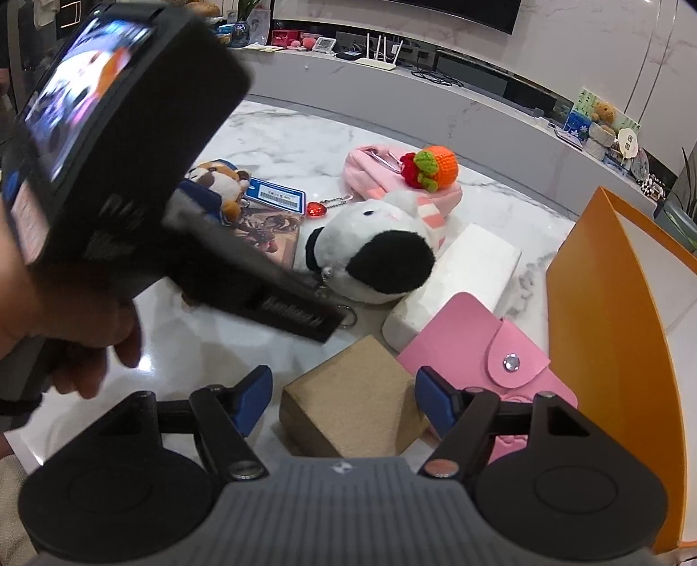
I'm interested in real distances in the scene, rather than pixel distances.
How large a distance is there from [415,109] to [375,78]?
9.74 inches

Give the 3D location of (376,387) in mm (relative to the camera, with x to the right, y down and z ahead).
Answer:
(13, 46, 143)

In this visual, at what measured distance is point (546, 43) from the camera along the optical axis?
1082mm

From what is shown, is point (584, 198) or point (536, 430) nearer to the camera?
point (536, 430)

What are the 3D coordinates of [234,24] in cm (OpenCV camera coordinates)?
(-68.2, -158.7, 148.9)

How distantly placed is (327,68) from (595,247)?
1.675 metres

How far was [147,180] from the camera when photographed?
81 millimetres

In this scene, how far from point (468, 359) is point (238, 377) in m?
0.134

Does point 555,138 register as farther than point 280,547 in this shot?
Yes

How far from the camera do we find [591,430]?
59 millimetres

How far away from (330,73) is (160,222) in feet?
5.711

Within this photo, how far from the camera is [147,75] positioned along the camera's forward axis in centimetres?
6.2

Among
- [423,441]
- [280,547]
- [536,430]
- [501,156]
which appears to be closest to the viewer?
[280,547]

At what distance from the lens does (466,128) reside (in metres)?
1.378

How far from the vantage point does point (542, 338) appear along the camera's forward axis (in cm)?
24.9

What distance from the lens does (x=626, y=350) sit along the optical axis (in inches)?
5.37

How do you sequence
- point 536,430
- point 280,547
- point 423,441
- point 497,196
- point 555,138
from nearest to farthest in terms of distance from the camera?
point 280,547
point 536,430
point 423,441
point 497,196
point 555,138

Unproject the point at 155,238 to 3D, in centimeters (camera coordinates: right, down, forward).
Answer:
(-6.2, -1.5, 9.5)

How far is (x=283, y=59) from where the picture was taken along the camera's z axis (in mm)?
1509

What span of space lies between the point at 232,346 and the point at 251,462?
15.5cm

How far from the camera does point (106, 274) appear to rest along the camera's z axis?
0.294 ft

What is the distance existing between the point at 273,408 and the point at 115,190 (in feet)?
0.478
